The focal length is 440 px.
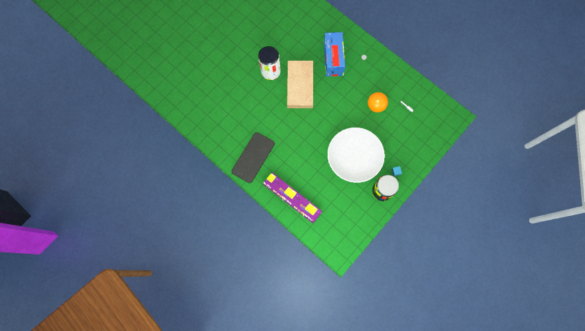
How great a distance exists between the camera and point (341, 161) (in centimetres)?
144.3

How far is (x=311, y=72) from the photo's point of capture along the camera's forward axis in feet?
4.897

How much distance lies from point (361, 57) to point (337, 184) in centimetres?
45.3

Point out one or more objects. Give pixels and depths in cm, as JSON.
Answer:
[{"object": "phone", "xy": [252, 157], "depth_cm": 144.8}, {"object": "bowl", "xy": [356, 154], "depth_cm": 144.8}, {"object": "box", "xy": [334, 54], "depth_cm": 145.9}]

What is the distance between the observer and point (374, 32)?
243.5cm

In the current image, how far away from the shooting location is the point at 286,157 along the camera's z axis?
145.4 cm

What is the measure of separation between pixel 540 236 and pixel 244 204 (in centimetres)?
145.7

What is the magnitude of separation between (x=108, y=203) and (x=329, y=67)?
1405mm

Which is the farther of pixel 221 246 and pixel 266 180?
pixel 221 246

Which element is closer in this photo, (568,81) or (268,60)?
(268,60)

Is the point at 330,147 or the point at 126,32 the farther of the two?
the point at 126,32

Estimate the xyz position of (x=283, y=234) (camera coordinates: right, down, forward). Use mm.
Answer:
(-42, 338, 2190)

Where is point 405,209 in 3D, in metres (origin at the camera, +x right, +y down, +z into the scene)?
(0.563, 0.221, 2.207)

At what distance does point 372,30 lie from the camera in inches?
95.98

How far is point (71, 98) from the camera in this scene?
237.5 cm

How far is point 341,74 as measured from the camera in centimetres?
150.8

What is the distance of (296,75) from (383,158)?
15.84 inches

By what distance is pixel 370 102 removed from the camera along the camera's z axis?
1443mm
